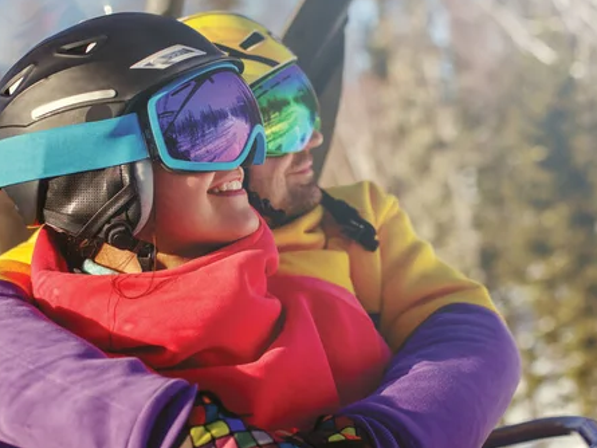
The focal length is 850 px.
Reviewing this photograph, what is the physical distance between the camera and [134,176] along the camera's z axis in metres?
1.21

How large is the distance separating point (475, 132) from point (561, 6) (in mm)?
3335

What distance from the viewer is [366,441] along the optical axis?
3.68 feet

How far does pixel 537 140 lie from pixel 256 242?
15496 mm

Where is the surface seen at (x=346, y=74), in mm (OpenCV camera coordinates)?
(134, -414, 2352)

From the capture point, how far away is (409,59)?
20511 mm

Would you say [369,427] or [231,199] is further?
[231,199]

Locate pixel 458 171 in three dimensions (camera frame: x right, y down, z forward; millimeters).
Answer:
(3270, -1085, 17383)

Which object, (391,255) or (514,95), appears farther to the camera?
(514,95)

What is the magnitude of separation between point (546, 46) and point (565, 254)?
22.2 ft

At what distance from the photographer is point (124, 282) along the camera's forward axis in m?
1.22

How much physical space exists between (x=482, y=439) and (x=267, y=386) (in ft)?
1.28

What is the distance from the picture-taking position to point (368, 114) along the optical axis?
18393mm

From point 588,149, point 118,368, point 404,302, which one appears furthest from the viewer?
point 588,149

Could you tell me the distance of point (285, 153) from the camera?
1.71 m

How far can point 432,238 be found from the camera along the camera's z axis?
646 inches

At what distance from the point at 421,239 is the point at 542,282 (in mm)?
11781

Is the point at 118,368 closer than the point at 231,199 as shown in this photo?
Yes

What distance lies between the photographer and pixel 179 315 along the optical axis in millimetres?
1202

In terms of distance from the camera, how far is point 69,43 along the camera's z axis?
128 centimetres

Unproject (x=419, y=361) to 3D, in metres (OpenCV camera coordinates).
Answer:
(0.20, 0.23, 1.40)

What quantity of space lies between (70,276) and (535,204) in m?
15.1

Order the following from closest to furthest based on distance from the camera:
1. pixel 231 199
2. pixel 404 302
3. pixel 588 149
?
pixel 231 199, pixel 404 302, pixel 588 149
